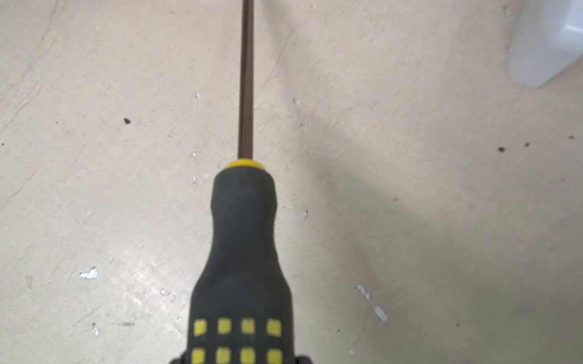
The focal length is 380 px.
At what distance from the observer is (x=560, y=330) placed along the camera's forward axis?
0.484 ft

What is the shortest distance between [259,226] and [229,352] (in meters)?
0.028

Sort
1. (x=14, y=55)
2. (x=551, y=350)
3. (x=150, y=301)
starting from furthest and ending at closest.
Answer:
(x=14, y=55)
(x=150, y=301)
(x=551, y=350)

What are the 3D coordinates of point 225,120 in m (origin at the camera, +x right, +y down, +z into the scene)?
(-0.031, -0.026, 0.171)

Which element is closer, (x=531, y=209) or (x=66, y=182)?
(x=531, y=209)

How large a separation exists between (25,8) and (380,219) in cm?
21.2

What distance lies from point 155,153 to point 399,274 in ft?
0.377

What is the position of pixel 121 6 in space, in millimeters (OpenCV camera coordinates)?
(-87, -84, 184)

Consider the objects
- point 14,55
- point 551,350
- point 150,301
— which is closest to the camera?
point 551,350

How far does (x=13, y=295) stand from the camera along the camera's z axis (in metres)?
0.179

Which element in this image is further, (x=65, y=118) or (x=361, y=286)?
(x=65, y=118)

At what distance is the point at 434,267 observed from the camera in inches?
6.08

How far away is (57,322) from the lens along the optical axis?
174 mm

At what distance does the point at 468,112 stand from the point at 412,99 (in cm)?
2.0

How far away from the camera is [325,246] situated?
160mm

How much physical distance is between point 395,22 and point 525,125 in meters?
0.061

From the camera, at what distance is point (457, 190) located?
15.6 centimetres

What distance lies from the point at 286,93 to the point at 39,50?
138mm

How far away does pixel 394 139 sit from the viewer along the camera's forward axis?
0.526 feet

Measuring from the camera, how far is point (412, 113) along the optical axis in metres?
0.160

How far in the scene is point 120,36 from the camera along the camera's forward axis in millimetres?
183

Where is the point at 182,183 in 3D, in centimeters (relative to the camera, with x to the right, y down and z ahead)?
(-5.0, 0.0, 17.1)

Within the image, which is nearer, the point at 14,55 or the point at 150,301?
the point at 150,301
